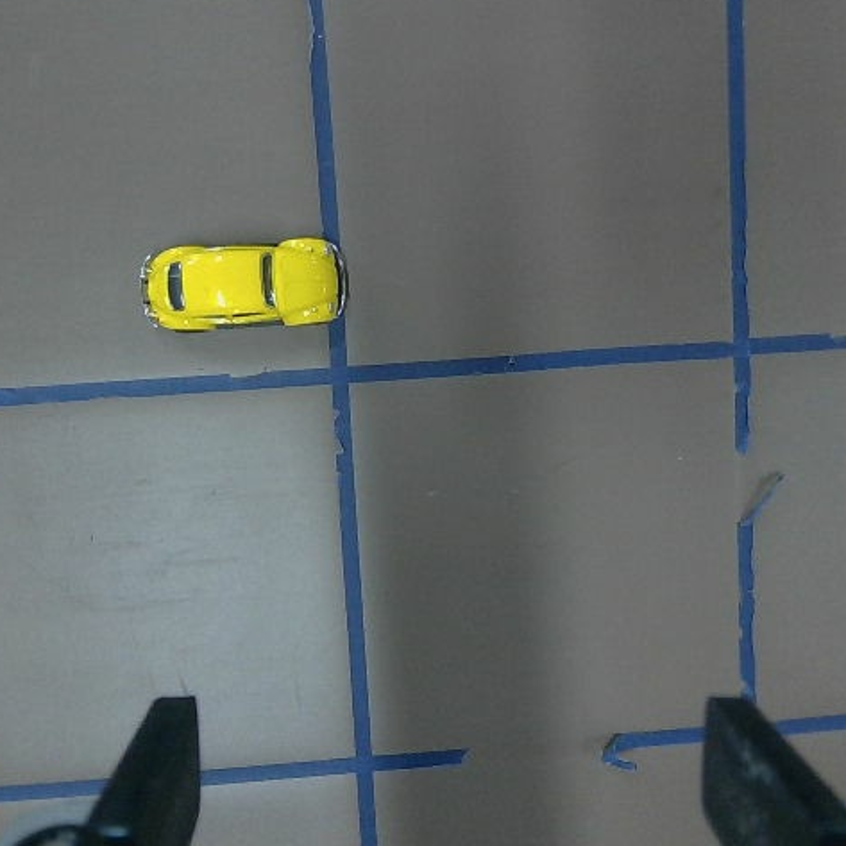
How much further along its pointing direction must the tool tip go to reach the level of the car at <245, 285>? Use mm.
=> 295 mm.
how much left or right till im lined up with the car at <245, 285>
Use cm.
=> Left: 8.7 cm.
